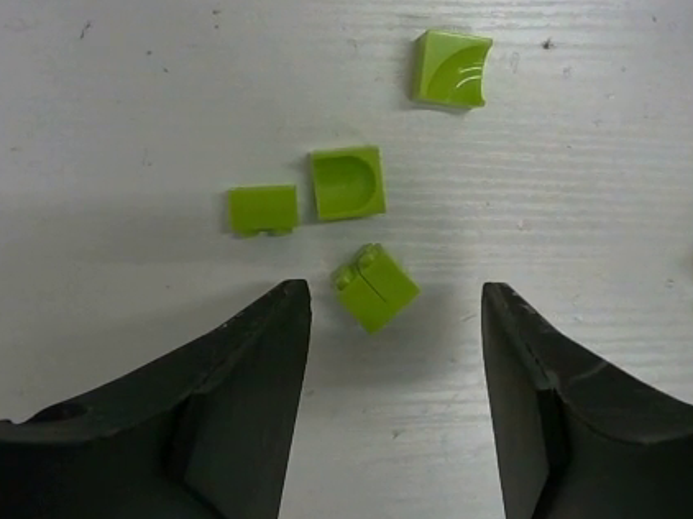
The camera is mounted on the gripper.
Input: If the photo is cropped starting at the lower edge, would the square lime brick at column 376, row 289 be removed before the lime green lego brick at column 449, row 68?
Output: Yes
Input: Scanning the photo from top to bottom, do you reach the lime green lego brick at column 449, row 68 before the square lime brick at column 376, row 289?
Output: Yes
